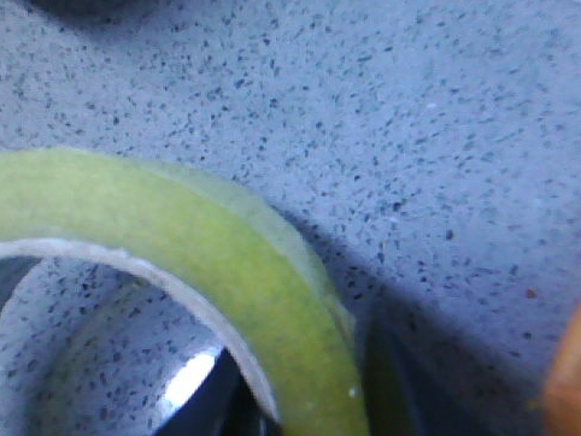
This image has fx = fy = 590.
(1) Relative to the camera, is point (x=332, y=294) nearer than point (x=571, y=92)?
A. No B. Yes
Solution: B
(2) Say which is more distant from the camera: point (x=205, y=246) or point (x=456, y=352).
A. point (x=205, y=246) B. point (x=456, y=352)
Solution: B
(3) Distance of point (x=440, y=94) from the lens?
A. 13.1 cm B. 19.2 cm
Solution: B
